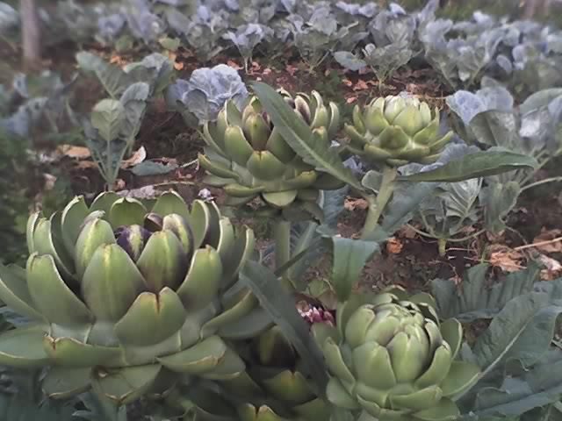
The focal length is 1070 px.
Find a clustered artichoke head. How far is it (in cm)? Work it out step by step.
Location: (266, 154)
Endpoints: (199, 163), (329, 146)
Size in the image = sqrt((329 - 199)^2 + (163 - 146)^2) = 131 px
Actual size ≈ 11.3 cm
Depth = focal length * actual size / size in the image = 1070 * 11.3 / 131 = 92.3 cm
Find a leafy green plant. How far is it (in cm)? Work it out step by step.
Location: (116, 129)
Endpoints: (99, 171), (136, 82)
Size in the image = sqrt((136 - 99)^2 + (171 - 82)^2) = 96 px
Actual size ≈ 20.1 cm
Depth = focal length * actual size / size in the image = 1070 * 20.1 / 96 = 224.0 cm
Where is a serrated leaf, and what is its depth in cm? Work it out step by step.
Location: (474, 167)
Endpoints: (400, 179), (536, 160)
Size in the image = sqrt((536 - 400)^2 + (179 - 160)^2) = 137 px
Actual size ≈ 11.3 cm
Depth = focal length * actual size / size in the image = 1070 * 11.3 / 137 = 88.3 cm
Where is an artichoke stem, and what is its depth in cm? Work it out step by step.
Location: (379, 200)
Endpoints: (363, 239), (393, 167)
Size in the image = sqrt((393 - 363)^2 + (239 - 167)^2) = 78 px
Actual size ≈ 6.9 cm
Depth = focal length * actual size / size in the image = 1070 * 6.9 / 78 = 94.7 cm
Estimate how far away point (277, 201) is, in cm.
91.5
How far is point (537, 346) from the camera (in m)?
0.95
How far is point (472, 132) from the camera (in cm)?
204.9
